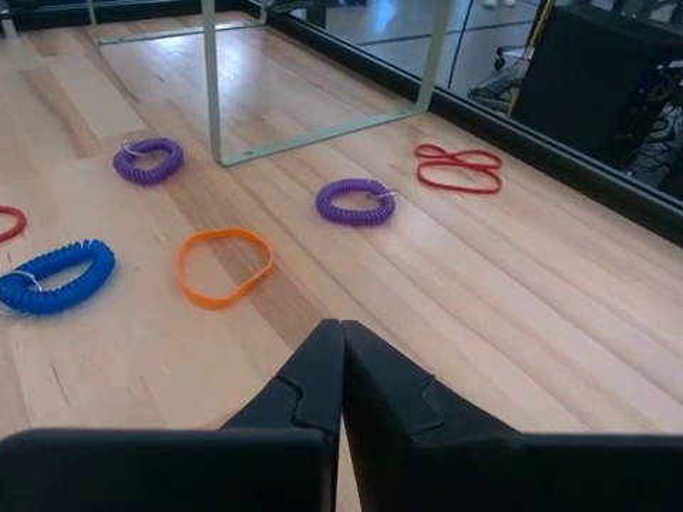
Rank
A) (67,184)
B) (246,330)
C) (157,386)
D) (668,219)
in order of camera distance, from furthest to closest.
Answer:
(668,219), (67,184), (246,330), (157,386)

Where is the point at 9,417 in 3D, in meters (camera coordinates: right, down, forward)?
(-0.137, 0.067, 0.178)

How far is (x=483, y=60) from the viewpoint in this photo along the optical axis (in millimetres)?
3220

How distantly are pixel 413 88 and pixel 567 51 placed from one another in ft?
6.61

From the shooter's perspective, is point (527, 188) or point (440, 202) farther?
point (527, 188)

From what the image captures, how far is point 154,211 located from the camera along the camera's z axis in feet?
0.95

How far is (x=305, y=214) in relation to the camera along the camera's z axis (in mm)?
310

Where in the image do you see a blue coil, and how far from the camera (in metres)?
(59, 275), 0.237 metres

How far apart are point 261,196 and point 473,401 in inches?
7.43

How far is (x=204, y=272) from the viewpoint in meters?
0.26

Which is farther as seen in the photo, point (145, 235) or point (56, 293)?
point (145, 235)

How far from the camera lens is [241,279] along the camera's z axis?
0.26 metres

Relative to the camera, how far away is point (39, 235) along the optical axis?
0.856 feet

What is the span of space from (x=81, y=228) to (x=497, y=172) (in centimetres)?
30.9

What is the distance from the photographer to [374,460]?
0.243ft

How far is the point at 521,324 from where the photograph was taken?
0.843ft

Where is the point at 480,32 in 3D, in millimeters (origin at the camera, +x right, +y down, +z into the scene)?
(1089, -1773, 3738)

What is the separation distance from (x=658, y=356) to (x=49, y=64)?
571mm

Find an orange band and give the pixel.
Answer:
(224, 266)
